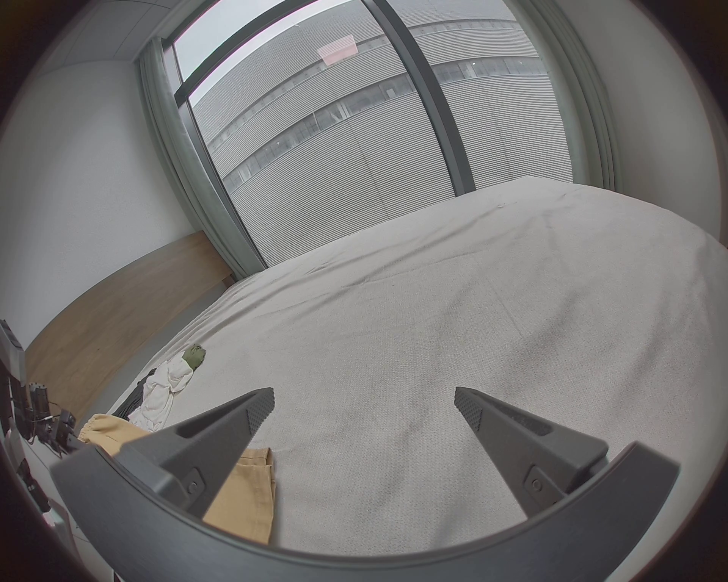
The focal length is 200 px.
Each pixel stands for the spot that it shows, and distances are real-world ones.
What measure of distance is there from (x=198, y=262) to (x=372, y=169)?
4.012 feet

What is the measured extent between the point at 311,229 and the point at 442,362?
116.0 centimetres

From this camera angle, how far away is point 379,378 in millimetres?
193

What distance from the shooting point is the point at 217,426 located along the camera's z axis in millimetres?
48

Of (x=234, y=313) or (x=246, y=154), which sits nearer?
(x=234, y=313)

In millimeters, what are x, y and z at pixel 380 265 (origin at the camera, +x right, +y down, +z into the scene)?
(40, -63, 446)

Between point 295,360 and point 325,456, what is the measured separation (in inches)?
6.14

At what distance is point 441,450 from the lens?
0.364 ft

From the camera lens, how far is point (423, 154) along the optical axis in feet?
2.941

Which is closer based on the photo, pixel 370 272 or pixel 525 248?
pixel 525 248

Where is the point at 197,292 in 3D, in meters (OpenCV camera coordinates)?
(-1.024, -0.001, 0.991)

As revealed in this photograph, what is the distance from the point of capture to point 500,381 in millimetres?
133

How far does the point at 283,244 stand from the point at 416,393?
1286 millimetres

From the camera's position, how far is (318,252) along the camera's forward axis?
0.923m

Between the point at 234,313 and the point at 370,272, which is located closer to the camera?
the point at 370,272

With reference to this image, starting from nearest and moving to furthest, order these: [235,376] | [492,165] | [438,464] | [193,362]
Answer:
[438,464]
[235,376]
[193,362]
[492,165]

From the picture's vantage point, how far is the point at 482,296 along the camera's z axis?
0.742 ft

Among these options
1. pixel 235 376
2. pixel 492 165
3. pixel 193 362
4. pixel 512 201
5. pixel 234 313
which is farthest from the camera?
pixel 492 165

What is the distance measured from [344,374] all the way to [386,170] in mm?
1073

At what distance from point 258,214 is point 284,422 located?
1331 mm

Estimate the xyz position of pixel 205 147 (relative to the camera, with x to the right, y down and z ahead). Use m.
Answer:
(-1.103, -1.016, 0.933)

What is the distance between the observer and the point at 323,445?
0.487 ft

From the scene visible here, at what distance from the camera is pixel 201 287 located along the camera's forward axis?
1024mm
